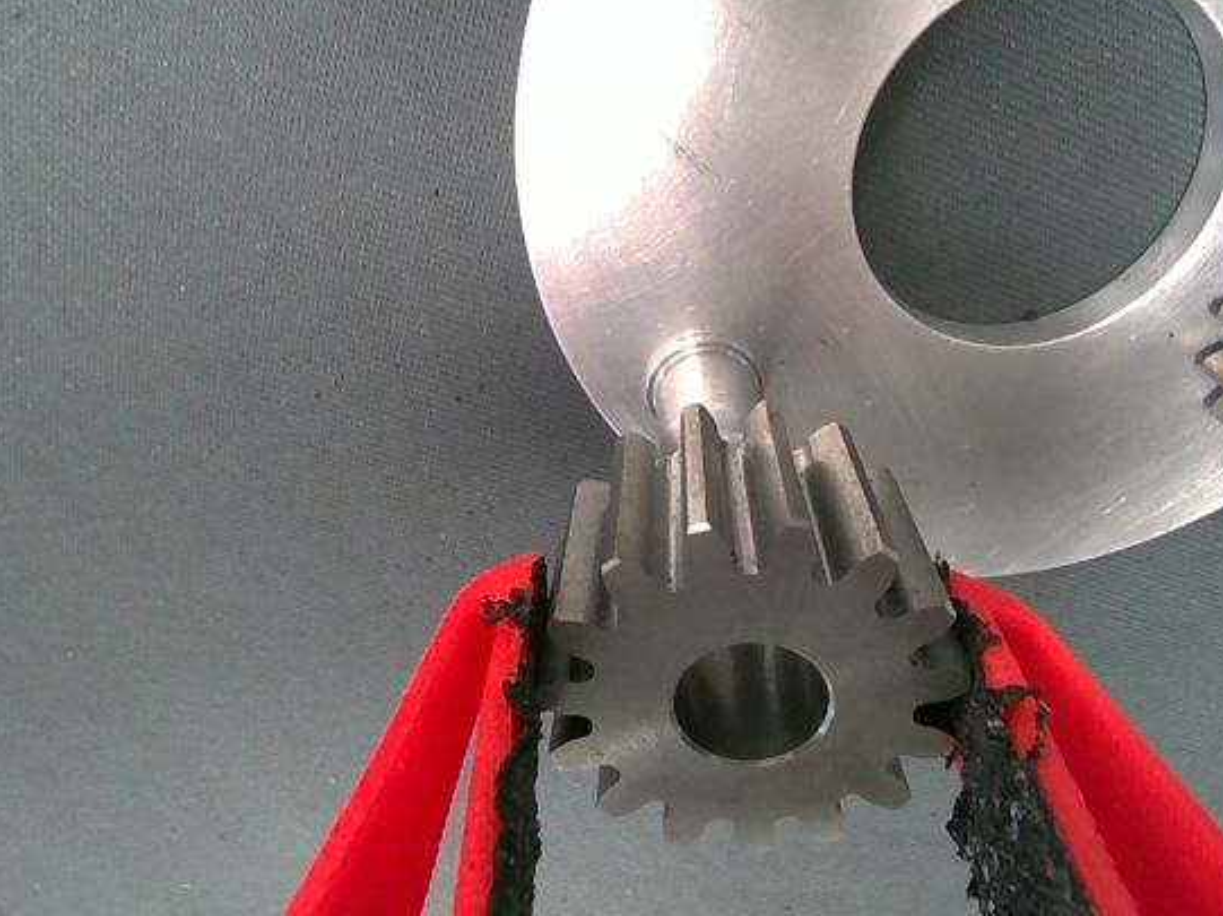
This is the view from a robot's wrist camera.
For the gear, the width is 39 millimeters.
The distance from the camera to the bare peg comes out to 124 millimeters.
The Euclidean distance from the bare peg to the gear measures 50 millimeters.
